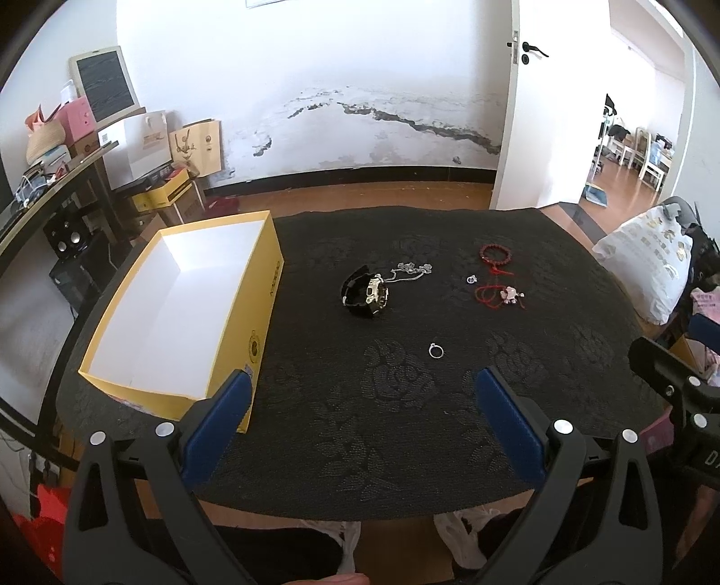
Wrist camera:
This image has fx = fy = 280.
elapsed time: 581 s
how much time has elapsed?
581 s
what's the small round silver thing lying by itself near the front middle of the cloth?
a ring
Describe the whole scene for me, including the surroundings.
A table with a black floral-textured cloth stands in a room with a white wall that has cracked, peeling paint. An open yellow box with a white interior sits on the left, with small jewelry spread out to its right. Boxes and bags are piled around the edges, and an open white door leads to another room.
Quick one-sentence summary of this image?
Gripper arms reach over a table with a dark patterned cloth, holding an open yellow box and a few pieces of jewelry, in a cluttered room.
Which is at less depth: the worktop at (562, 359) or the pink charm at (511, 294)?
The worktop
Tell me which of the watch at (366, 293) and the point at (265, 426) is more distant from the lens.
The watch at (366, 293)
